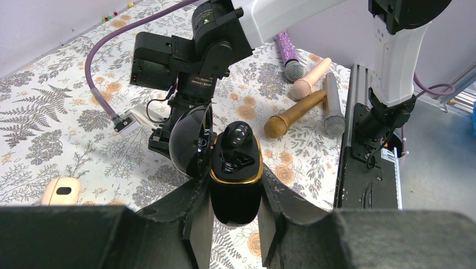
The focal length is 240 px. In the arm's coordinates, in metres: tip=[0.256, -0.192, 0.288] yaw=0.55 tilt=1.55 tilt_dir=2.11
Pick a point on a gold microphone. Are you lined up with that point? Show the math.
Gold microphone: pixel (278, 124)
Going straight down, the gripper lands at: (235, 167)
Offset right in the image ~ 0.130 m
Offset up in the image ~ 0.258 m
Image right, in the arm's axes = (cos(yaw), sin(yaw)) = (cos(0.55), sin(0.55)) = (0.853, 0.523)
Image up, in the arm's axes = (-sin(yaw), cos(yaw)) = (-0.523, 0.853)
Move = offset right * image right + offset up * image up = 0.130 * (0.853, 0.523) + 0.258 * (-0.523, 0.853) = (-0.024, 0.288) m
Target = tip + move = (0.256, -0.192) + (-0.024, 0.288) = (0.232, 0.096) m
Length of the move = sqrt((-0.024)**2 + 0.288**2) = 0.289 m
Lined up (within 0.02 m)? 0.289 >= 0.02, so no
